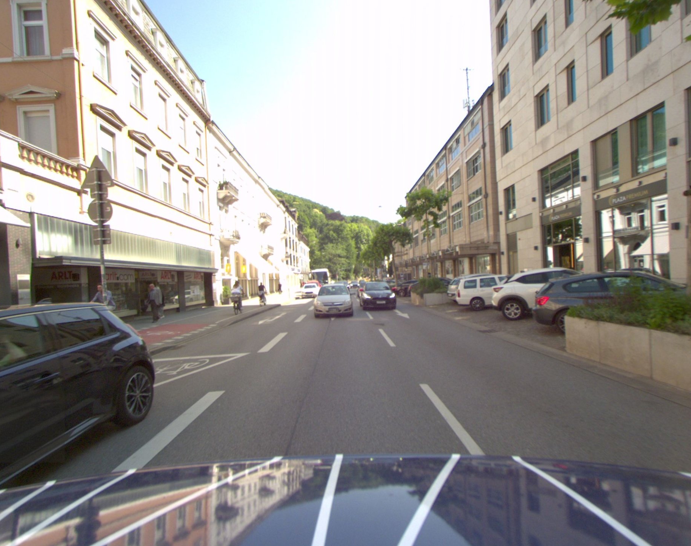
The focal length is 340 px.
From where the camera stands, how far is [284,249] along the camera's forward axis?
197 feet

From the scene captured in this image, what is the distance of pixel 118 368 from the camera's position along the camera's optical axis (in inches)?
149

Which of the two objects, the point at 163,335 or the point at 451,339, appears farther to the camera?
the point at 163,335

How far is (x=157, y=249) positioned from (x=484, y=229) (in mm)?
26558

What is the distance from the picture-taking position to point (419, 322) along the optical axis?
13176 millimetres

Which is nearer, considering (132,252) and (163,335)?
(163,335)

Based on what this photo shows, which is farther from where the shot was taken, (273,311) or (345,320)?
(273,311)

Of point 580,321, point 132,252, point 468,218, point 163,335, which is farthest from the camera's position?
point 468,218

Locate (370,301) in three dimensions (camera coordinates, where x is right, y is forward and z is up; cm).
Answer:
(133, 1819, -149)

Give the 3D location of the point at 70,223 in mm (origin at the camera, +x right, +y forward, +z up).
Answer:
(-10139, 12584, 1794)

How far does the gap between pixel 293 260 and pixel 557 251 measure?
54418 mm

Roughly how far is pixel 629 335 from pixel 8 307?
15.4 metres

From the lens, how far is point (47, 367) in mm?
3018

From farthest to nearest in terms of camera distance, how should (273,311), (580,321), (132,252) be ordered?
1. (273,311)
2. (132,252)
3. (580,321)

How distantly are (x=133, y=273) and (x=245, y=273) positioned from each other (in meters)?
19.1

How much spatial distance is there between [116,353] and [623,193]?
2081 centimetres

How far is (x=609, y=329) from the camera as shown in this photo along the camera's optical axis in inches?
229

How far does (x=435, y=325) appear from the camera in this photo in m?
12.4

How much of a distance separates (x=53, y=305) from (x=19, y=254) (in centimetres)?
347

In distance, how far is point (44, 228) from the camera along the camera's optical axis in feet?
39.2

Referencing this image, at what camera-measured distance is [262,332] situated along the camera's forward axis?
1234 cm

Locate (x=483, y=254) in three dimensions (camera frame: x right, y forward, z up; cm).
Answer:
(1325, 3340, 170)

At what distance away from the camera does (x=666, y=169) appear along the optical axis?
47.5 ft
